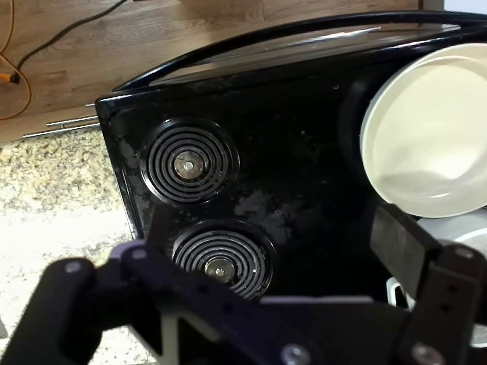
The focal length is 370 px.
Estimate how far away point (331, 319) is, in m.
0.091
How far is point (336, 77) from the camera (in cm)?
60.6
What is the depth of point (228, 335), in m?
0.077
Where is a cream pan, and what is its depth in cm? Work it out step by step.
Location: (441, 126)
Edges: (444, 48), (444, 216)
Span in pixels = 216 - 48 = 168 px
Real span ≈ 27.5 cm
Depth = focal length * real span / span in pixels = 370 * 27.5 / 168 = 60.6 cm
